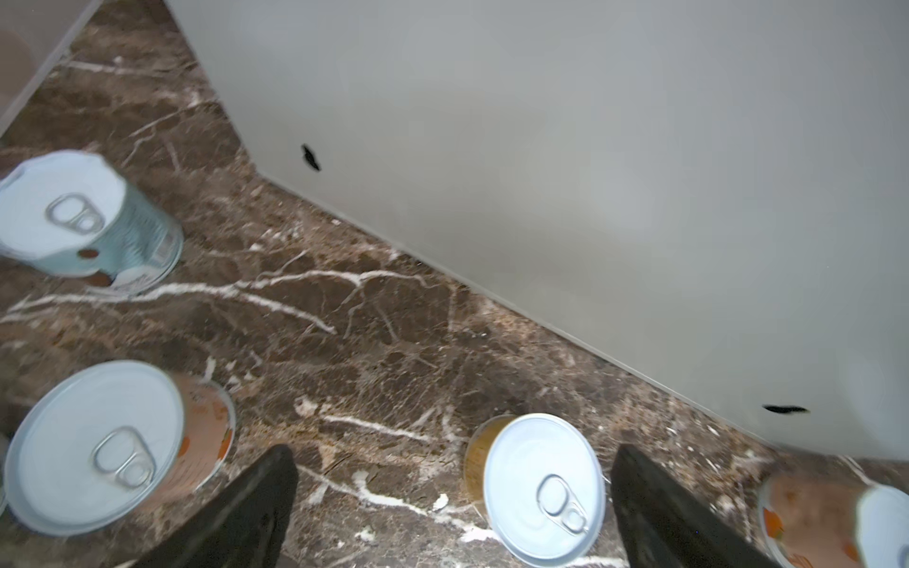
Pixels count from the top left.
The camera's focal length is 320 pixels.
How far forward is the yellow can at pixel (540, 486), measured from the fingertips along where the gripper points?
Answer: 2.2in
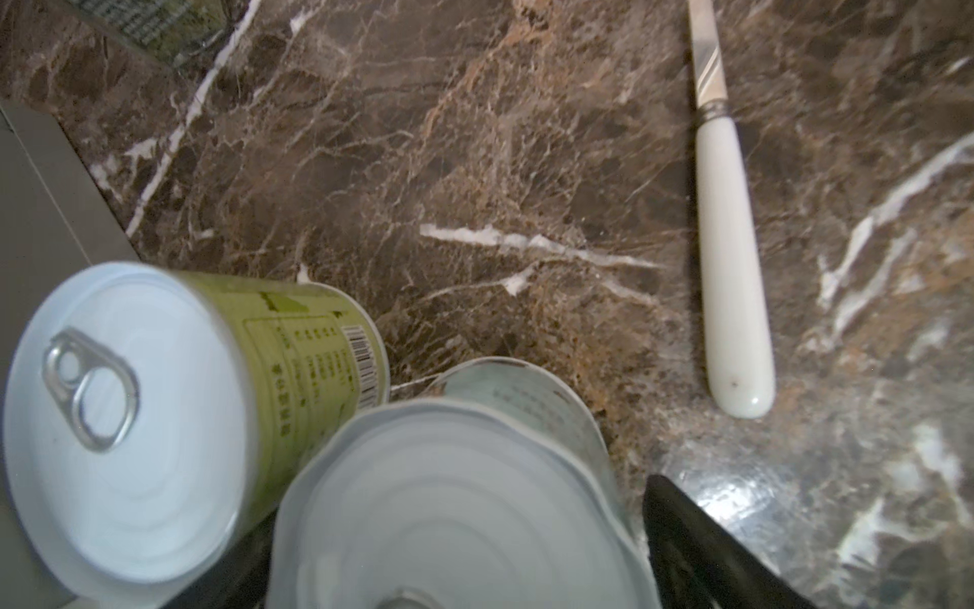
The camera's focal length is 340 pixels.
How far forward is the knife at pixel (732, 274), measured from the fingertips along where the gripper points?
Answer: 1.1in
